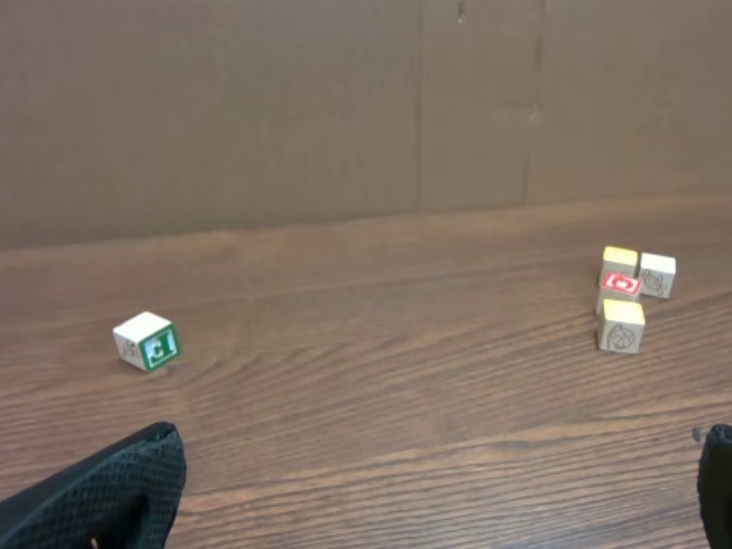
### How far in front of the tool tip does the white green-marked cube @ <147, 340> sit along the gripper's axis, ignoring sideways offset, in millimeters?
226mm

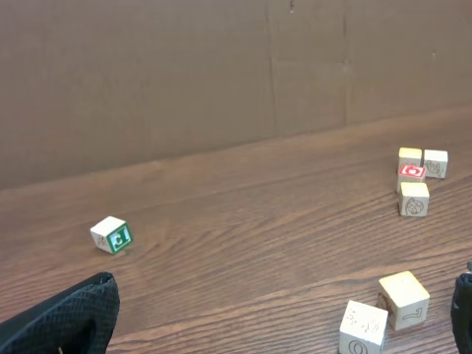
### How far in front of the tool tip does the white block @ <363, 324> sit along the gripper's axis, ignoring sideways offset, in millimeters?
93mm

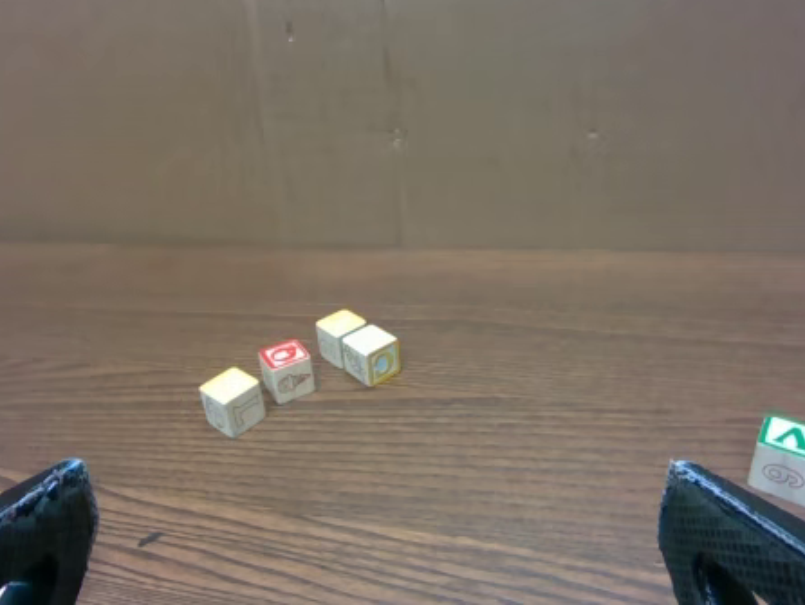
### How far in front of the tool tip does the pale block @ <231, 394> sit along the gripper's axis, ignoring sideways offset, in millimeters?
243mm

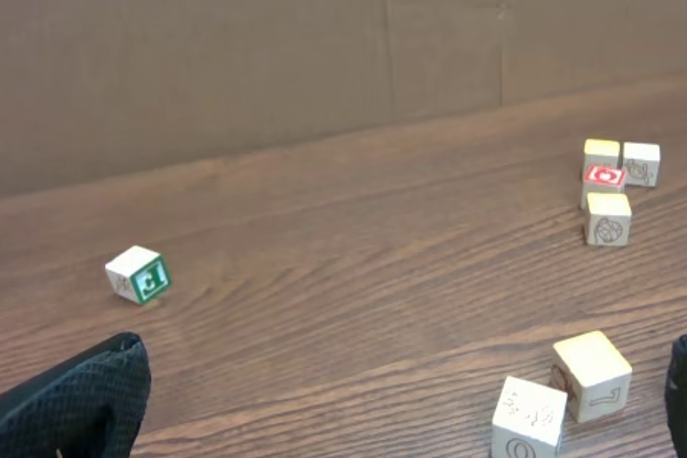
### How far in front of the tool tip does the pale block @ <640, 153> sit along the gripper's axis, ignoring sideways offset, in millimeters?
346mm

